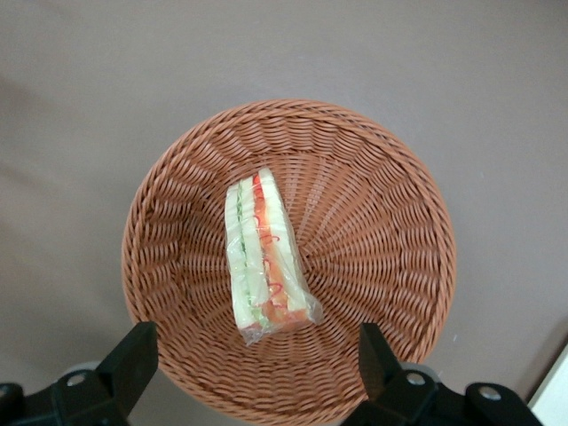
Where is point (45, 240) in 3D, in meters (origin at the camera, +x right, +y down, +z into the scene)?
(-0.249, 0.024, 0.353)

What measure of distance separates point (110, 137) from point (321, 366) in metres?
0.31

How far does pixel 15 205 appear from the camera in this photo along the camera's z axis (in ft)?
1.15

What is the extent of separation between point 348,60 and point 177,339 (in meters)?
0.31

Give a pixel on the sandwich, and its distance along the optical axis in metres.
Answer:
(264, 257), 0.245 metres

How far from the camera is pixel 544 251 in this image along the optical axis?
1.135 ft

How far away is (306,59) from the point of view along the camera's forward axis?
0.33m

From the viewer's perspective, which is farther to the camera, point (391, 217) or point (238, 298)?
point (391, 217)

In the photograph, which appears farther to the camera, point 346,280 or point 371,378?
point 346,280

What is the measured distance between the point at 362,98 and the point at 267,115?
0.11m

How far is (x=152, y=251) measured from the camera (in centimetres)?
31.6

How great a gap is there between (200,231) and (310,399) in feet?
0.63

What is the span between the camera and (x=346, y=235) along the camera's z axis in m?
0.33

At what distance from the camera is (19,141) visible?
342 mm

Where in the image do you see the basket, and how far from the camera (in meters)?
[390,257], 0.336 meters

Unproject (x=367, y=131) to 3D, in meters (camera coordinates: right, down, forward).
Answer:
(0.067, -0.071, 0.284)

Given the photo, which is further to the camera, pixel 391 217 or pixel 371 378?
pixel 391 217

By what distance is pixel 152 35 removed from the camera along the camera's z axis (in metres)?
0.33

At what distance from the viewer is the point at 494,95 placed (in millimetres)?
329
